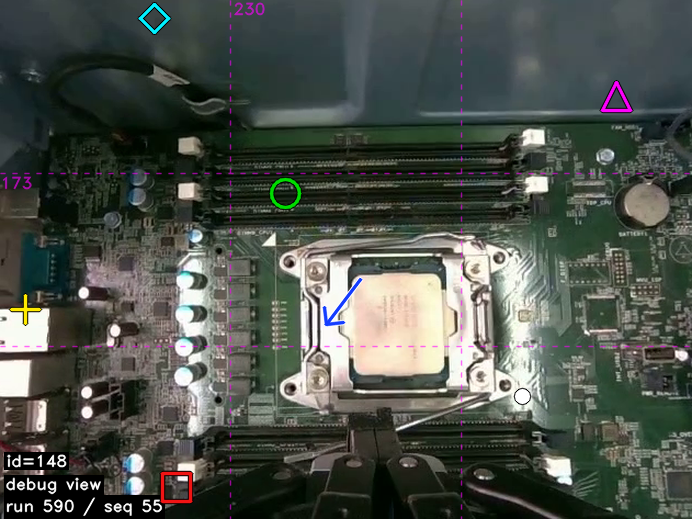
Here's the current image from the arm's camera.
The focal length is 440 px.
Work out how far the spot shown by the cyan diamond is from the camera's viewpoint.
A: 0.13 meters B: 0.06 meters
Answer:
A
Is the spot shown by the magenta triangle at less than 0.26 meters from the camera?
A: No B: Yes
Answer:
B
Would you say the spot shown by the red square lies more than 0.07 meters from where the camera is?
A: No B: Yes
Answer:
B
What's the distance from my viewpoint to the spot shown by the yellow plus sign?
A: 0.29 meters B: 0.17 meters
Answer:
B
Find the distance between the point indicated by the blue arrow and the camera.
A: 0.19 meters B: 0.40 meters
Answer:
A
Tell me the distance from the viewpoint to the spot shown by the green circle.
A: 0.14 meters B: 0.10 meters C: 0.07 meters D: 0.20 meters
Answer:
D
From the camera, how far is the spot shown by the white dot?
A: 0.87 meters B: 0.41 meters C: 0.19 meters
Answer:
C
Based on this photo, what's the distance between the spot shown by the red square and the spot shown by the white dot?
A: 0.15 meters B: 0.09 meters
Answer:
A
